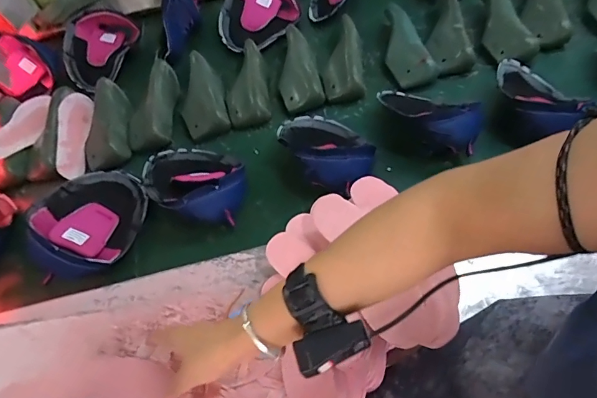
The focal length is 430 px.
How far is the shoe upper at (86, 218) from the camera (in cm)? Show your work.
Edges: (26, 218), (145, 218)
Physical size ≈ 21.1 cm
Size in pixels = 145 - 26 = 119 px
Depth = focal length * physical size / size in pixels = 430 * 21.1 / 119 = 76.2 cm
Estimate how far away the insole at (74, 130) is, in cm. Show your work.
Edges: (78, 92), (66, 179)
Physical size ≈ 18.4 cm
Size in pixels = sqrt((78 - 66)^2 + (179 - 92)^2) = 88 px
Depth = focal length * physical size / size in pixels = 430 * 18.4 / 88 = 89.9 cm
